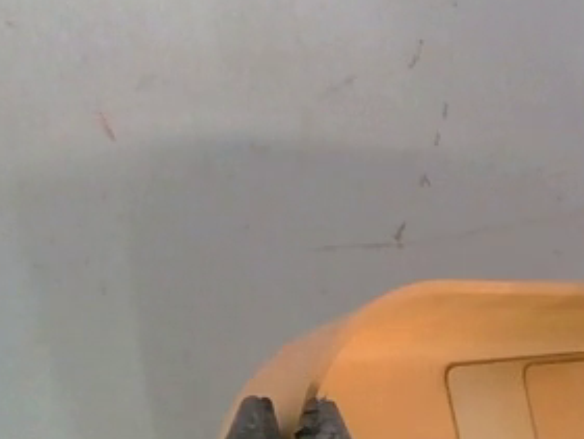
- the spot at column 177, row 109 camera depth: 25 cm
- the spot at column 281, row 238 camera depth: 25 cm
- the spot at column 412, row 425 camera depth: 20 cm
